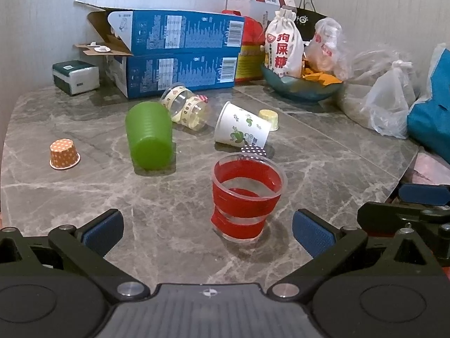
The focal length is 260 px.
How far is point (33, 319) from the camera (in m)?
0.040
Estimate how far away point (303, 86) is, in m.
0.607
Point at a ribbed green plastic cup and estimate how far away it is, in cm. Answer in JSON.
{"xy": [148, 136], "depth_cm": 33.2}
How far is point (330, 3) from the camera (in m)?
0.893
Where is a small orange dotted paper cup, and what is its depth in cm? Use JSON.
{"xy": [64, 154], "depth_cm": 33.2}
